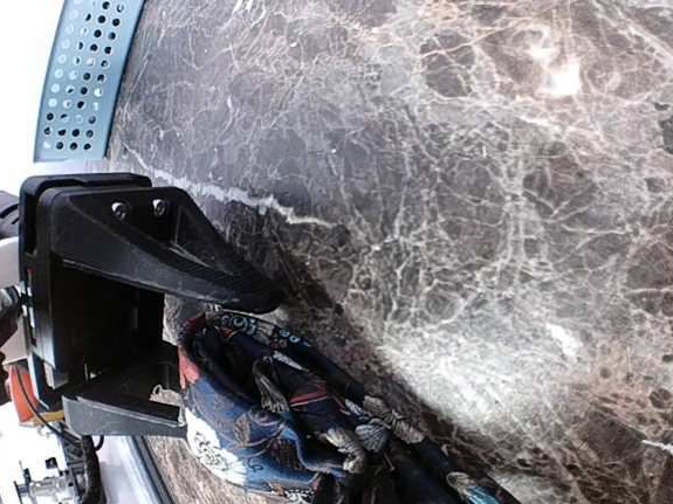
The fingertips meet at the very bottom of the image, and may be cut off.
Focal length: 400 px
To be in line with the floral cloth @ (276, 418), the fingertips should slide 1.8 cm left.
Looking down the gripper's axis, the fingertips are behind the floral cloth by 0.5 cm.
